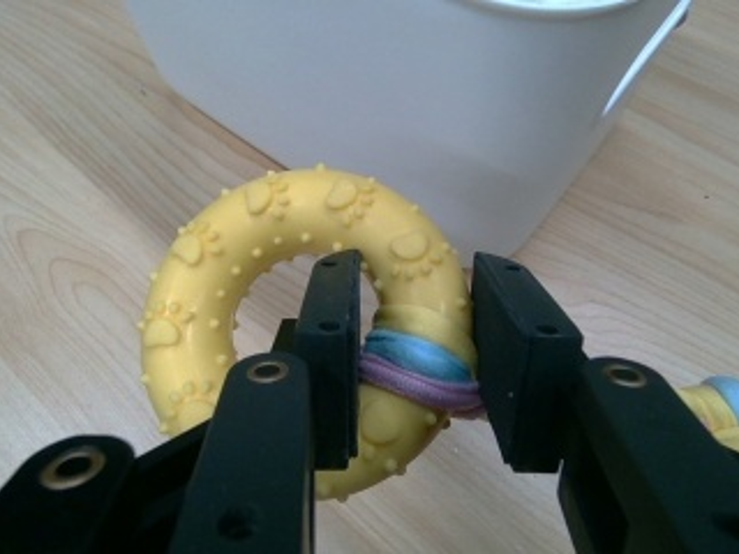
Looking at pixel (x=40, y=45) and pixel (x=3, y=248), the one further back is pixel (x=40, y=45).
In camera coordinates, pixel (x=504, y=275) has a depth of 4 in.
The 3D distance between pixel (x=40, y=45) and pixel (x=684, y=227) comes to 16 in.
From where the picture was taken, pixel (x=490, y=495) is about 8 in away.
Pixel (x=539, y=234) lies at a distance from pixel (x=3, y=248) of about 11 in.
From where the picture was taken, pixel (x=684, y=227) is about 10 in away.
